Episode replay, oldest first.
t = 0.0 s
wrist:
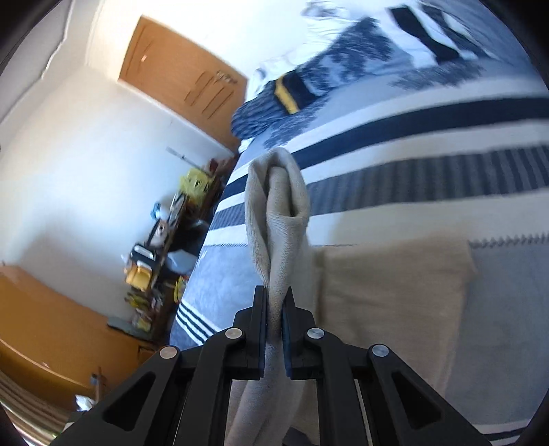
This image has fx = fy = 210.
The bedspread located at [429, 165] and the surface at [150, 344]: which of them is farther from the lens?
the surface at [150, 344]
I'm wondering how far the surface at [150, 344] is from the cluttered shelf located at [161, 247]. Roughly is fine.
0.8 meters
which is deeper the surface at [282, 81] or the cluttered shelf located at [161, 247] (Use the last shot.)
the cluttered shelf located at [161, 247]
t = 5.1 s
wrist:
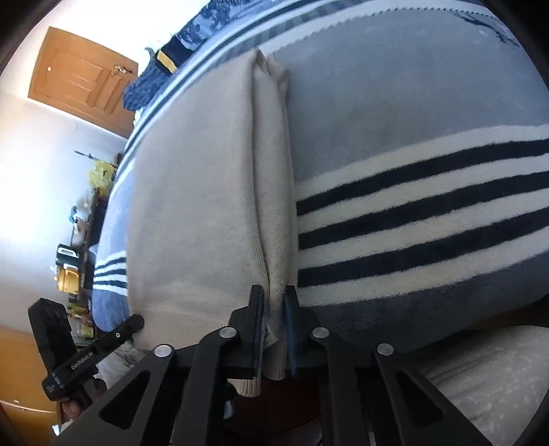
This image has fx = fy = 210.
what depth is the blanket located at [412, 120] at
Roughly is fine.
0.1 meters
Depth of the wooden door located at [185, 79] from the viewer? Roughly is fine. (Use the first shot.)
1.6 meters
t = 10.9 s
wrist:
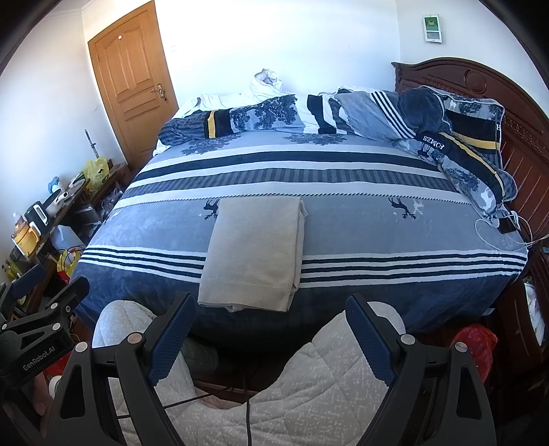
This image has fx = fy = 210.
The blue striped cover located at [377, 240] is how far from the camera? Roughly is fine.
0.5 meters
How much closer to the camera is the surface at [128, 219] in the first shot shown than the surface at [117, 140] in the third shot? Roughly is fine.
0.3 meters
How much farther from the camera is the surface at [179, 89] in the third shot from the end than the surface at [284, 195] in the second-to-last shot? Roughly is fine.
1.6 meters
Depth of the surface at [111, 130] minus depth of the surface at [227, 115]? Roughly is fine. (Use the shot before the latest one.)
1.7 meters
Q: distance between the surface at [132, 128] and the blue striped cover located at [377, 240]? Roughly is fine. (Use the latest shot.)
2.8 meters
